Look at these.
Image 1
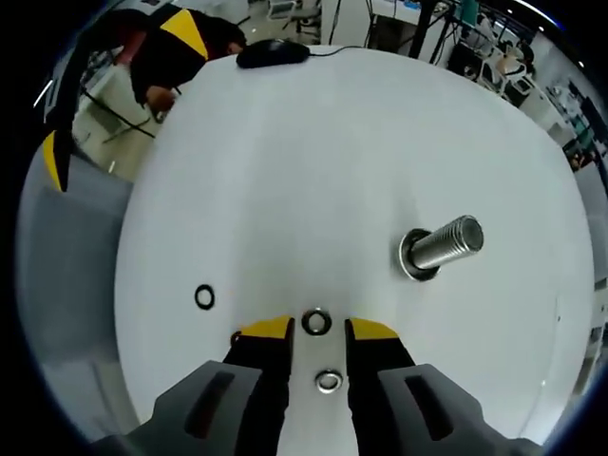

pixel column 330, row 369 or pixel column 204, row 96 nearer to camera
Pixel column 330, row 369

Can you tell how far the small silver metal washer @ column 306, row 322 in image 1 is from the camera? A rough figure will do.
12 centimeters

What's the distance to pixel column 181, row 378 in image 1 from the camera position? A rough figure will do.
11 centimeters

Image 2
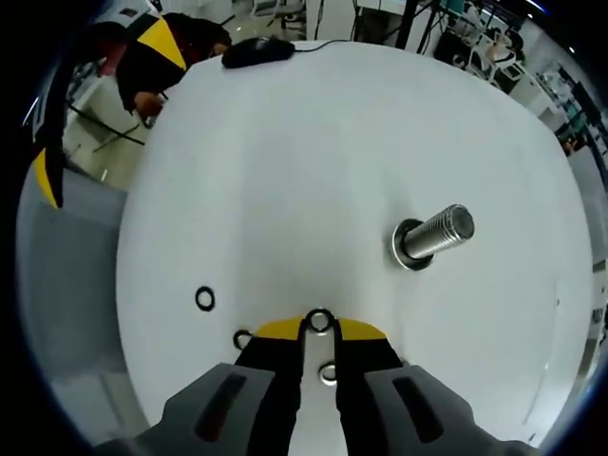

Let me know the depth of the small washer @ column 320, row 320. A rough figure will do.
12 centimeters

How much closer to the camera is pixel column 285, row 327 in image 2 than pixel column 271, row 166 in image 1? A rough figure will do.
7 centimeters

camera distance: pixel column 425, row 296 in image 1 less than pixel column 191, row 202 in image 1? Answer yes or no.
Yes

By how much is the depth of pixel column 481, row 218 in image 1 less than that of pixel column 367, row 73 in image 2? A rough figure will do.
5 centimeters

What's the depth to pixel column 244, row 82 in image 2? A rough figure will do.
19 centimeters

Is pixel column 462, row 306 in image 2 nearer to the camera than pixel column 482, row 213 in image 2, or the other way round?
Pixel column 462, row 306 in image 2

